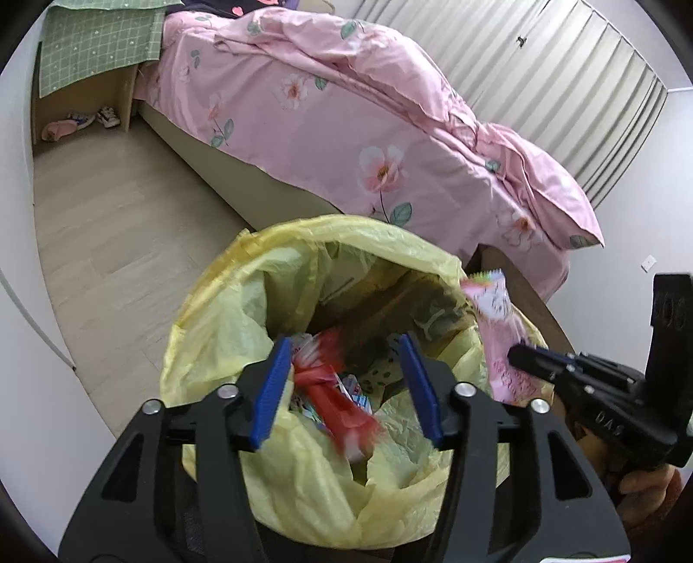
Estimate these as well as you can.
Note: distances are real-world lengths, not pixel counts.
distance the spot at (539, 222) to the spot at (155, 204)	111.7 cm
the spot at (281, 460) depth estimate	9.0 cm
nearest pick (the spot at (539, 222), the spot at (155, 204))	the spot at (539, 222)
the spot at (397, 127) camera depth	47.2 cm
